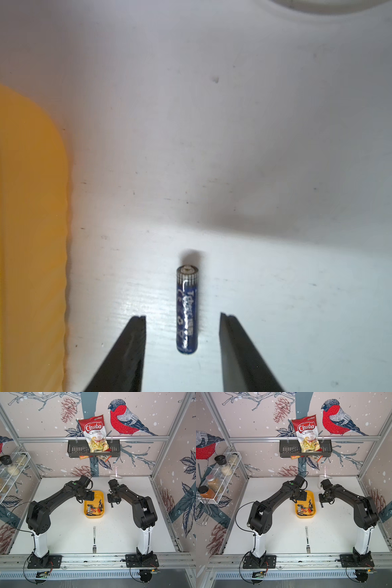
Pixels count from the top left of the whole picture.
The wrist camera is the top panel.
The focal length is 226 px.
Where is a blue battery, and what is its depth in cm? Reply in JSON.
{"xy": [186, 310], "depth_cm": 13.0}
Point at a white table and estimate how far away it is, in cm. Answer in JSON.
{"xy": [310, 174], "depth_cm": 12.6}
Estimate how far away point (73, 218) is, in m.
0.141
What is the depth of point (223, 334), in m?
0.088
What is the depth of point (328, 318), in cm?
13.5
